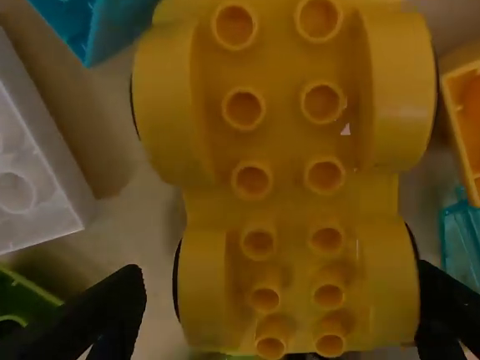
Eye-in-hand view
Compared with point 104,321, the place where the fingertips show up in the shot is higher.
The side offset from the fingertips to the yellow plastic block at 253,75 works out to 0.2 inches left.
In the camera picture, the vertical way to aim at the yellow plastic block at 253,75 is up.
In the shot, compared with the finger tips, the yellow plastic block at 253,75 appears higher.
